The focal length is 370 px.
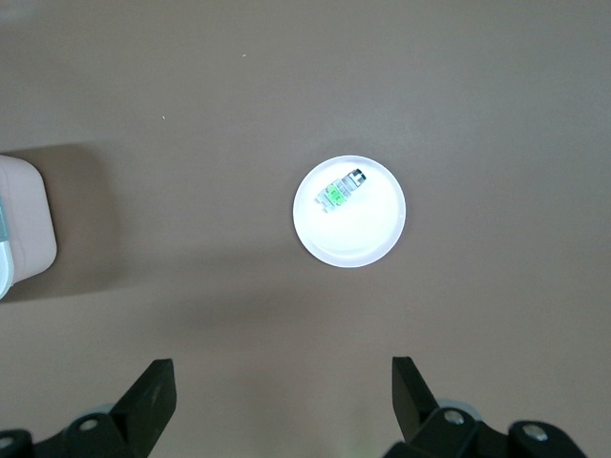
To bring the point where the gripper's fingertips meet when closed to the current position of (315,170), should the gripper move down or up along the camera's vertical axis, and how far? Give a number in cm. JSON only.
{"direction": "up", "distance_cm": 15.8}

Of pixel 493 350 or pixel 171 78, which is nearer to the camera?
pixel 171 78

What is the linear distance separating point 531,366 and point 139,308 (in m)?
0.70

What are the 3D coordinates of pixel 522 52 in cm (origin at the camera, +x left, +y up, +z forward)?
(-34.6, 28.7, 58.9)

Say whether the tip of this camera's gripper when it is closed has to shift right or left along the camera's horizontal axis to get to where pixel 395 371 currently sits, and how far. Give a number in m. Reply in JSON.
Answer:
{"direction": "right", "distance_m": 0.045}

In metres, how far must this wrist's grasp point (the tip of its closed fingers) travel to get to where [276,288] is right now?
0.48

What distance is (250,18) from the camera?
592mm

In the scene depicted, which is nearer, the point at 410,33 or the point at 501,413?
the point at 410,33

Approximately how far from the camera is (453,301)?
63.7cm

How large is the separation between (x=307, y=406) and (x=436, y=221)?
400 millimetres

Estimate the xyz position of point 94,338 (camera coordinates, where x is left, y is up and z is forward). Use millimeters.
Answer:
(384, -193, 658)

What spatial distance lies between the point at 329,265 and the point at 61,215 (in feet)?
1.55

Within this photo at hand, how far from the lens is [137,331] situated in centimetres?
65.4

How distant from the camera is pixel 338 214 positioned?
2.042 ft

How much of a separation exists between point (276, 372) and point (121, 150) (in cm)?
46.9

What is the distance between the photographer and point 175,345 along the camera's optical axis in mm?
656

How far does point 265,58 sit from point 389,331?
50.6 cm

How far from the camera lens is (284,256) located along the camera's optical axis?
635mm

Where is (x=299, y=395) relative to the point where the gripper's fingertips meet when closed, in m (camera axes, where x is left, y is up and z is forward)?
(0.004, -0.237, 0.498)

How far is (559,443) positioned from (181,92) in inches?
25.49

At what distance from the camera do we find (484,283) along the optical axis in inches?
24.90

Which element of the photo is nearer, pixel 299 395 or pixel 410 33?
pixel 410 33

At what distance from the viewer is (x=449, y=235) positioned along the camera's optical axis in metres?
0.62

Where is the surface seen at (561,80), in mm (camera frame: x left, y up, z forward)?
(-412, 243, 593)

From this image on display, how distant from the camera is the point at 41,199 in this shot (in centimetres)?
60.6
